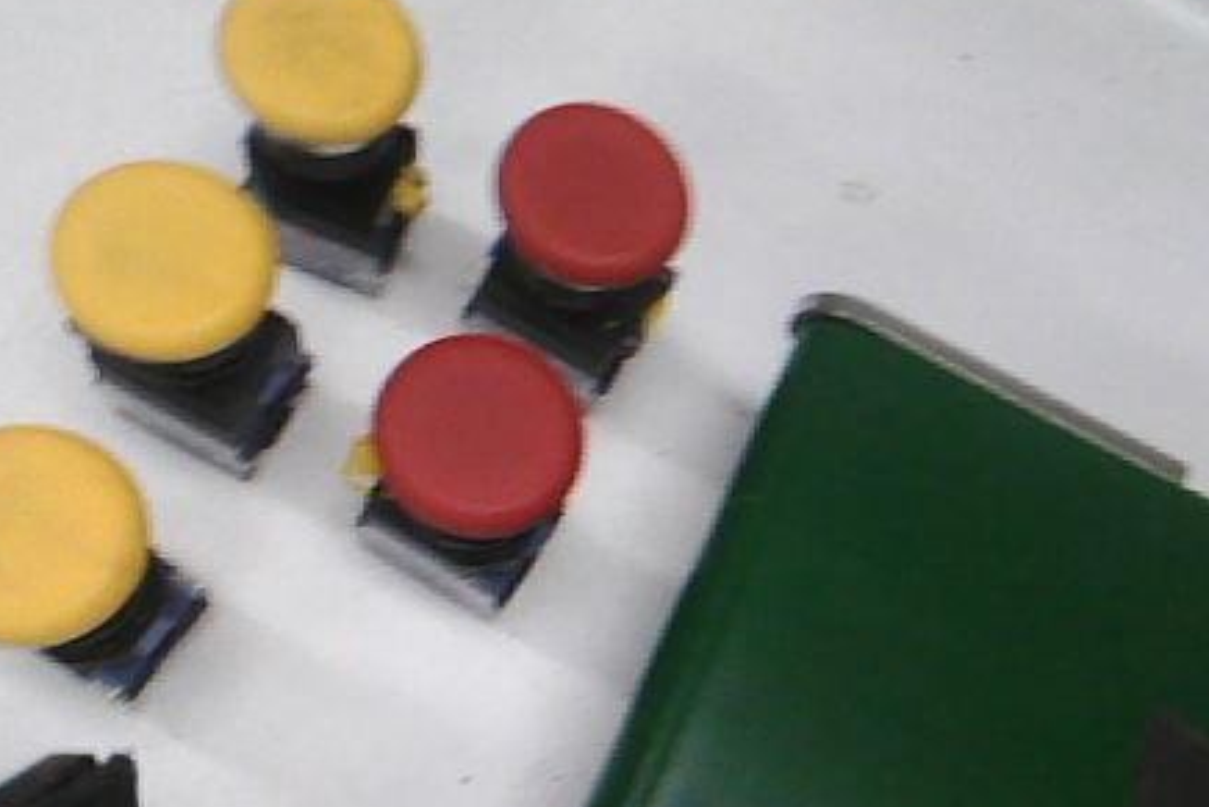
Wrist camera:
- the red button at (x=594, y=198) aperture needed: 35 mm.
